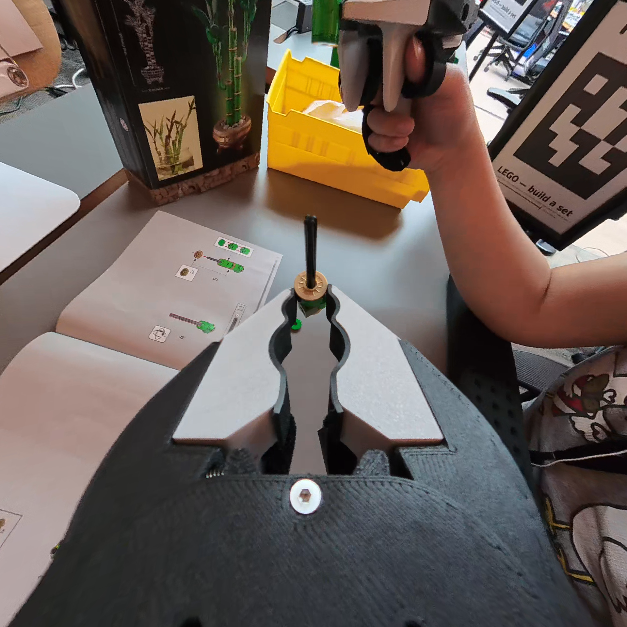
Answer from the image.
Operator: Depth of point (403,196) minus depth of point (87,395), in mm? Digits only.
Robot: 249
Operator: Estimate depth: point (257,98). [mm] Digits only.
Robot: 362
Operator: the camera and point (404,314) more than 200 millimetres apart? (Y/N)
Robot: Y
Operator: Now determine: point (386,406) or point (410,174), which is farther from the camera?
Robot: point (410,174)
